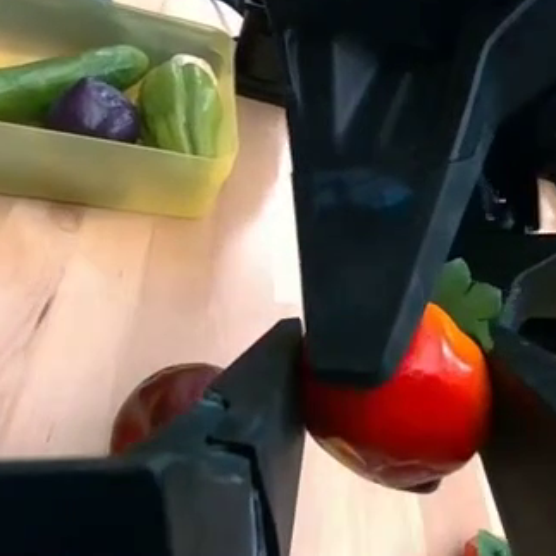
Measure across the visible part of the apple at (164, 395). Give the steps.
Real size ≈ 5.6 cm
Edges: (111, 434), (206, 365)
Size in pixels = √((206 - 111)² + (434 - 365)²) = 117 px
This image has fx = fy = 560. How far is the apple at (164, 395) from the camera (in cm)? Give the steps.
Distance from the camera = focal length · real size / size in pixels = 560 · 5.6 / 117 = 26.8 cm
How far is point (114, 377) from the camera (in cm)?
32.6
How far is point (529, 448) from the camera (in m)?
0.075
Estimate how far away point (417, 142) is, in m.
0.093
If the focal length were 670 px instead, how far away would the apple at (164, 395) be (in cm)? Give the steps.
Distance from the camera = focal length · real size / size in pixels = 670 · 5.6 / 117 = 32.1 cm
